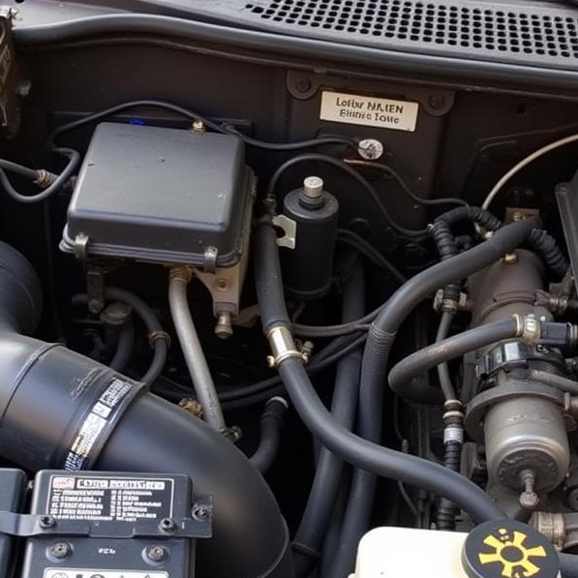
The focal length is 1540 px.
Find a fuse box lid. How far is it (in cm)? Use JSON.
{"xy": [161, 197], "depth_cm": 150.2}
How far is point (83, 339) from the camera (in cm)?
176.4
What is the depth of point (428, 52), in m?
1.54
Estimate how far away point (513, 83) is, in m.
1.55
